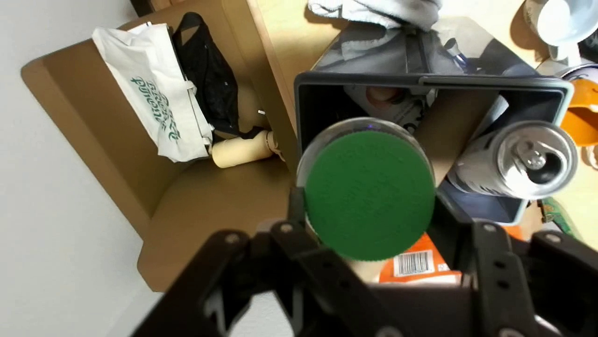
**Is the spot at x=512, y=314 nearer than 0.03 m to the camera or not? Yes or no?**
No

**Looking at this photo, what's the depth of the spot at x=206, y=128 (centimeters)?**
108.7 cm.

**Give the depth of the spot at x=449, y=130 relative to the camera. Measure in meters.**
That's 0.296 m.

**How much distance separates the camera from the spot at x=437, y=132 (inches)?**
Around 11.8 in.

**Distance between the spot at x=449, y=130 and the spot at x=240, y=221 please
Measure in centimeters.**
Close to 77.9 cm.

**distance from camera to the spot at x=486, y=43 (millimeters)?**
I'd estimate 384 mm.

